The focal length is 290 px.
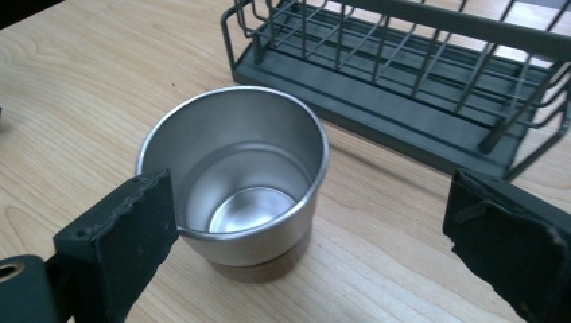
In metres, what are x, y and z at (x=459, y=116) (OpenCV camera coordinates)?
(0.123, -0.032, 0.205)

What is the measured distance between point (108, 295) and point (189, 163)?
0.10 metres

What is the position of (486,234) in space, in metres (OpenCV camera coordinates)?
(0.050, 0.018, 0.072)

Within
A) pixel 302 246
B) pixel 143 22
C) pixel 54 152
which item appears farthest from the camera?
pixel 143 22

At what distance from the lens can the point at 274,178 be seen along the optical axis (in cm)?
18.1

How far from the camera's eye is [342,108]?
0.23 meters

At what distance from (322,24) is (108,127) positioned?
203 millimetres

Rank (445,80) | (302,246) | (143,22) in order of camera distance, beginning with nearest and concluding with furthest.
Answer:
(302,246) < (445,80) < (143,22)

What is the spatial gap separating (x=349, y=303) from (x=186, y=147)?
0.12 m

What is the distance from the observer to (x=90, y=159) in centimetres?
23.0

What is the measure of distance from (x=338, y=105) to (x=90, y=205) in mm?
195

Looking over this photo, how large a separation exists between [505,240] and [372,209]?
12.5 centimetres

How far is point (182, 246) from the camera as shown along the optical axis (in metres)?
0.18

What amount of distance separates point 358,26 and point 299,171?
0.517 feet

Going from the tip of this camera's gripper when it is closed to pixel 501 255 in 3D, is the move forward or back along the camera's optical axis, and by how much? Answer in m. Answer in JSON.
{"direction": "back", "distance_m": 0.044}

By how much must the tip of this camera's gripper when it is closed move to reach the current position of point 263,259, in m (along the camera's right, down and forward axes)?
(-0.018, 0.034, 0.010)

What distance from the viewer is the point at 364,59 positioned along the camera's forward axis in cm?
23.7

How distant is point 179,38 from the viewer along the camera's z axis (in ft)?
1.07

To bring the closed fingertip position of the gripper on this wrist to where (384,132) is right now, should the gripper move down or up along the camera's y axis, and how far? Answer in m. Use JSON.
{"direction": "up", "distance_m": 0.027}

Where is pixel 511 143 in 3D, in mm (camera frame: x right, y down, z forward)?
(148, -12, 190)

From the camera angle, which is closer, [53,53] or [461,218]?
[461,218]

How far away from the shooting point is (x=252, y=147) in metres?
0.17

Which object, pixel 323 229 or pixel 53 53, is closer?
pixel 323 229

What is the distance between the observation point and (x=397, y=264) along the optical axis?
0.558 feet

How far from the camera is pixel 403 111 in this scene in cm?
21.5

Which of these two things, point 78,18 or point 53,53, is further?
point 78,18

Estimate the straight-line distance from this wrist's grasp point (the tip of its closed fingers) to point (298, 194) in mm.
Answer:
65
